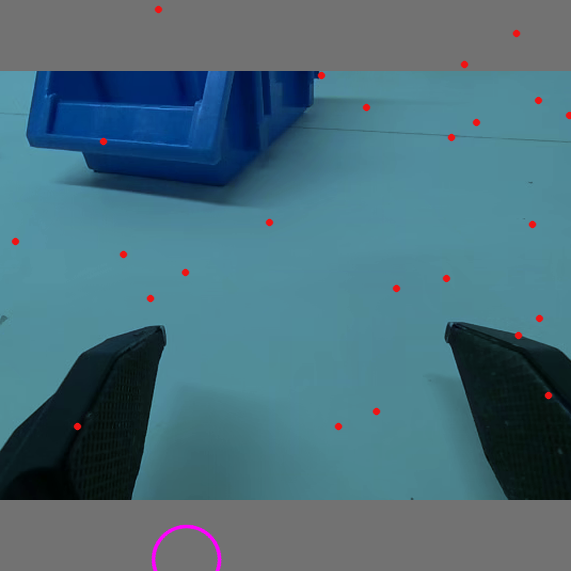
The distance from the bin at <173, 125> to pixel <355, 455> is 164 millimetres.
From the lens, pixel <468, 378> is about 94 millimetres away.
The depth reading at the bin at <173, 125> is 196 millimetres.
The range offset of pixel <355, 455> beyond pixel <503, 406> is 22 millimetres.
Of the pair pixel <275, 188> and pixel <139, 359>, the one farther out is pixel <275, 188>.
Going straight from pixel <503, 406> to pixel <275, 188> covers 165 millimetres.
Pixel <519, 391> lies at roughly 75 millimetres from the camera.
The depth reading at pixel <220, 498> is 89 millimetres.
